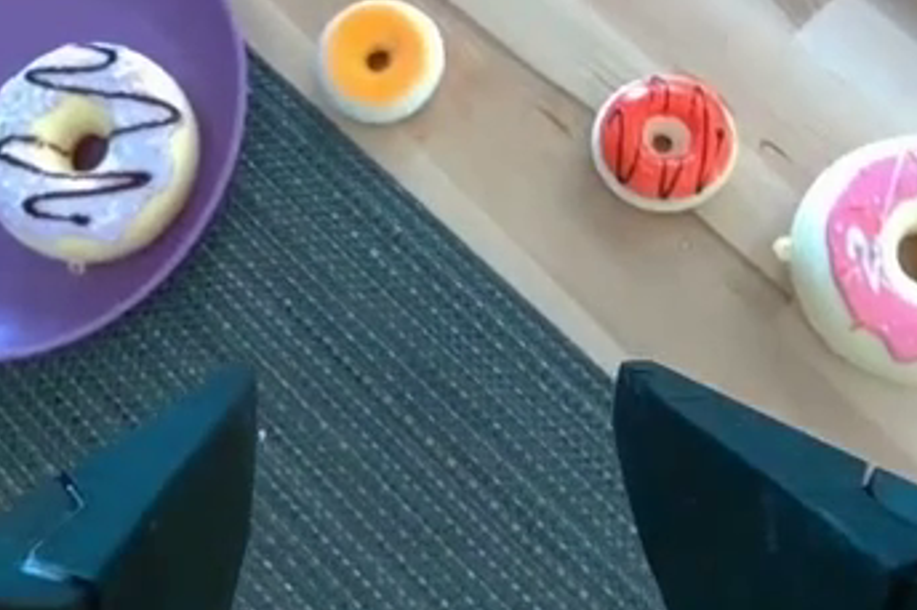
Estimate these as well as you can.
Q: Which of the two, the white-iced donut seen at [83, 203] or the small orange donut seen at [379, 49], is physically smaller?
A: the small orange donut
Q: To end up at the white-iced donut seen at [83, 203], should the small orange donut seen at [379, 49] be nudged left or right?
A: left
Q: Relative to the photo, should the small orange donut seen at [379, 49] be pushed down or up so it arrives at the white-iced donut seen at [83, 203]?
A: down
